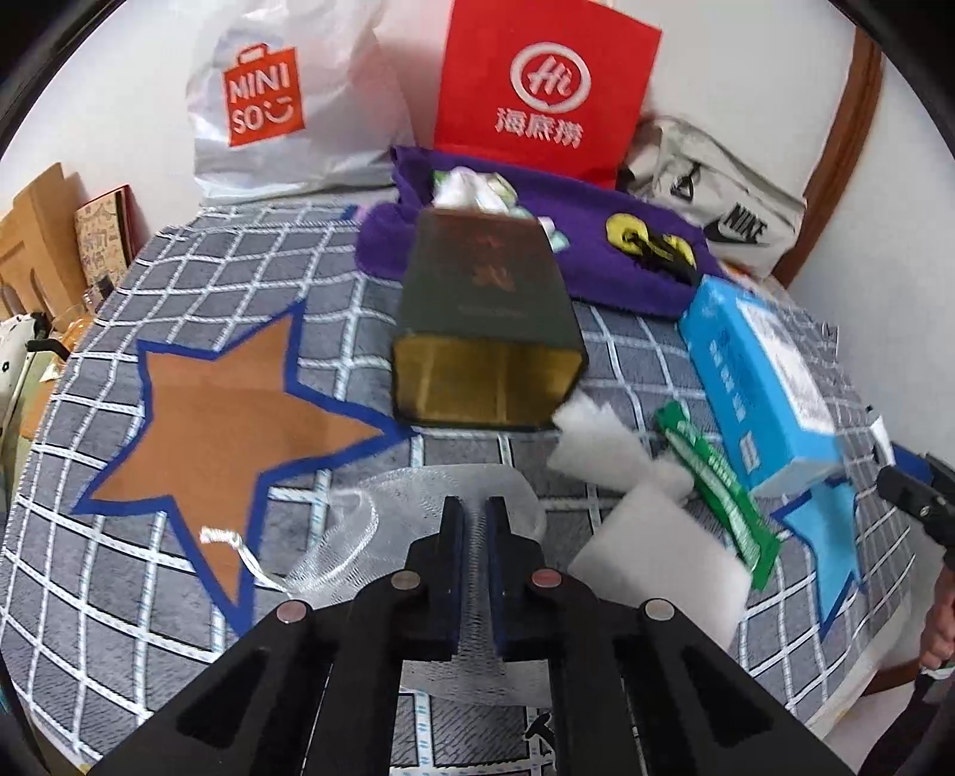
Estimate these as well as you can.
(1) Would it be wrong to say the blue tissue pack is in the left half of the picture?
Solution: yes
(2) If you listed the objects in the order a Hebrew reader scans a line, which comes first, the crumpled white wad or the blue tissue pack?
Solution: the blue tissue pack
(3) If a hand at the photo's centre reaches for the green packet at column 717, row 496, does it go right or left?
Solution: right
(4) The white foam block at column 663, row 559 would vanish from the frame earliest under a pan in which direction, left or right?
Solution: left
